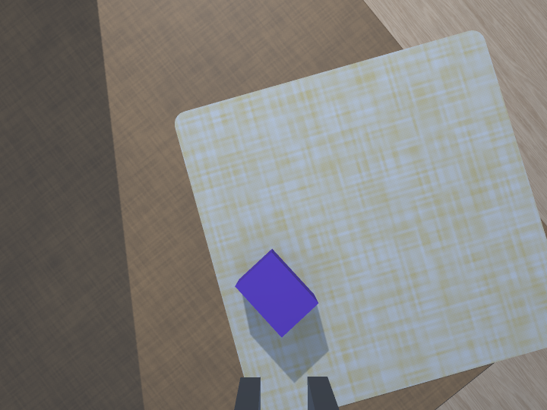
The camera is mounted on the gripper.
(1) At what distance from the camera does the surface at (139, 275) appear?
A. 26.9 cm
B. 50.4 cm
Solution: A.
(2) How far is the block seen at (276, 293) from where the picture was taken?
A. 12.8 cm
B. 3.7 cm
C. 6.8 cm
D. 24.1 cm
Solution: D.
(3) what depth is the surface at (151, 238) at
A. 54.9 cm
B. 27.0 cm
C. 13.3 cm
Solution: B.
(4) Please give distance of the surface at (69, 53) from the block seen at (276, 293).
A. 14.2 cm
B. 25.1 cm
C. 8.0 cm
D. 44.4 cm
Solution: B.
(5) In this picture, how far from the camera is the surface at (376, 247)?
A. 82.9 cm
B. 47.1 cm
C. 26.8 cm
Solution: C.
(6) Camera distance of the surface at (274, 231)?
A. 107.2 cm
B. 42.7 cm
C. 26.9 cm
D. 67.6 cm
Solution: C.
